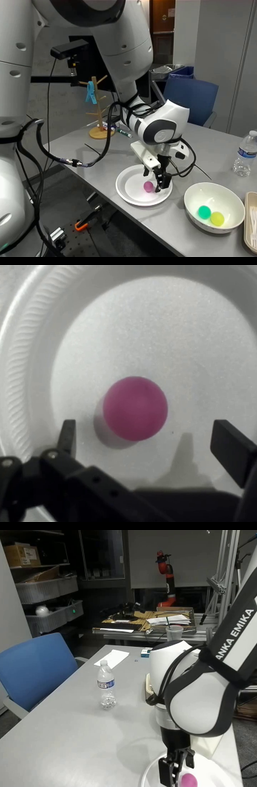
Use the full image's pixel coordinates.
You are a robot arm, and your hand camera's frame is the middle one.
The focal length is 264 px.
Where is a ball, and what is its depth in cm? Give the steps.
Location: (135, 408)
Edges: (102, 408), (167, 408)
Size in the image = 167 - 102 = 65 px
Real size ~ 3.8 cm
Depth = focal length * real size / size in the image = 264 * 3.8 / 65 = 15.4 cm
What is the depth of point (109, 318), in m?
0.170
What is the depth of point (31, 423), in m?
0.162
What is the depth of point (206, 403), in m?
0.185
